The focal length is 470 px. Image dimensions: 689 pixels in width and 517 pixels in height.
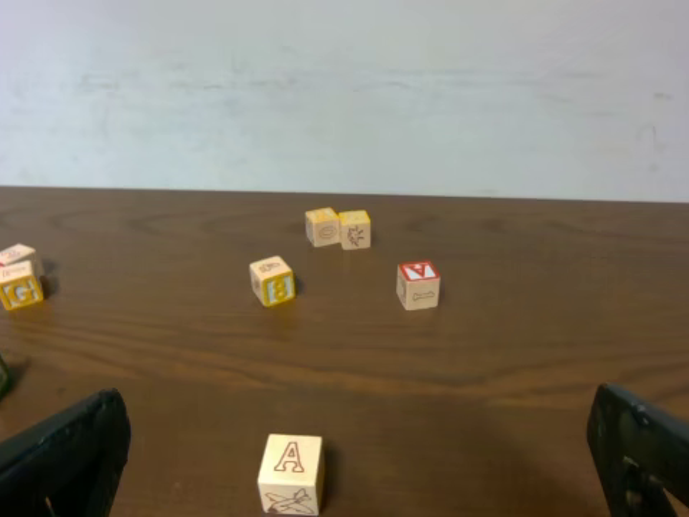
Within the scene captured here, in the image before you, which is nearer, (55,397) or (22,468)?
(22,468)

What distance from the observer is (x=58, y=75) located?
1.930ft

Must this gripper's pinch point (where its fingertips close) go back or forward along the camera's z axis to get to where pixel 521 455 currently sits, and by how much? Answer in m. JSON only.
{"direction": "forward", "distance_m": 0.178}

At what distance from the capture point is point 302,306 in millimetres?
406

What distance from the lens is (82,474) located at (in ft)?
0.279

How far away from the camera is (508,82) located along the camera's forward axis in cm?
51.8

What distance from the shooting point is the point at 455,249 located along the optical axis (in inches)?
18.89

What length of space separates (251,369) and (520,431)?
0.187m

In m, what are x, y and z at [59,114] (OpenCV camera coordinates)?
(-0.377, -0.191, 0.614)

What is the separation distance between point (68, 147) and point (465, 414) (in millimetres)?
621

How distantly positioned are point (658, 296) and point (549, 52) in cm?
27.9

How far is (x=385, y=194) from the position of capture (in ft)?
1.987

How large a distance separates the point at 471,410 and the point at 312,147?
392mm

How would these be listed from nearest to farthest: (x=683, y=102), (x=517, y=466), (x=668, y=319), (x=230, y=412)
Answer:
1. (x=517, y=466)
2. (x=230, y=412)
3. (x=668, y=319)
4. (x=683, y=102)

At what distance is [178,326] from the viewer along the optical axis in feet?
1.269

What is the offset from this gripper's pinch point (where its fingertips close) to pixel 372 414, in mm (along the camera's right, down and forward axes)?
(18, 67, 209)

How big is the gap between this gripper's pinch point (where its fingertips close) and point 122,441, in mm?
47

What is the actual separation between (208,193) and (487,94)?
374 mm

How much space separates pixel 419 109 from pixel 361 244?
18.6 cm

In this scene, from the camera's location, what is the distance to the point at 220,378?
1.100 ft

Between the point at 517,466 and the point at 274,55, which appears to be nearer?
the point at 517,466

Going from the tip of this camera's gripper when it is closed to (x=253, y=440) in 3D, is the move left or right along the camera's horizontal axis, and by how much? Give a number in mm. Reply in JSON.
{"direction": "left", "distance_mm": 57}

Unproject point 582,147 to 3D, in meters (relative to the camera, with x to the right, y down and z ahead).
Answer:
(0.279, -0.131, 0.541)

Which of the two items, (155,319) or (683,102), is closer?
(155,319)

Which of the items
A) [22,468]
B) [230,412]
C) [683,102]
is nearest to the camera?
[22,468]

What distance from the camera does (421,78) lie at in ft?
1.734

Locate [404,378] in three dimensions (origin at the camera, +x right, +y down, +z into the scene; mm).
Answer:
(42, 85, 329)
